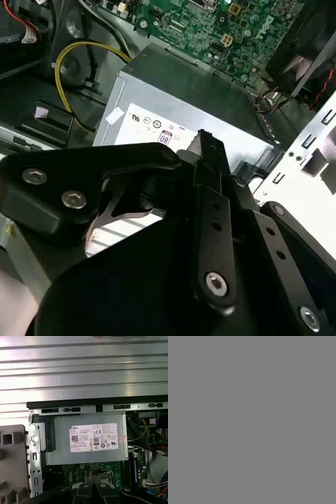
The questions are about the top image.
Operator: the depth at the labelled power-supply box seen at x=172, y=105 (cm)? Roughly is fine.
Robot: Close to 21 cm.
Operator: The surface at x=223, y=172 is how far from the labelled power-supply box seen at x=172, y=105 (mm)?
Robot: Straight line: 96 mm.
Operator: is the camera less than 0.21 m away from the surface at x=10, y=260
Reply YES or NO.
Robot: YES
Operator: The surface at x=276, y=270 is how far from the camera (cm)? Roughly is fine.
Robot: Roughly 8 cm.
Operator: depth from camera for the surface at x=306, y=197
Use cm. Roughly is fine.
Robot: The depth is 43 cm.
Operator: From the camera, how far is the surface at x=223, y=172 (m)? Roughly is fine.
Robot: It's about 0.13 m away.
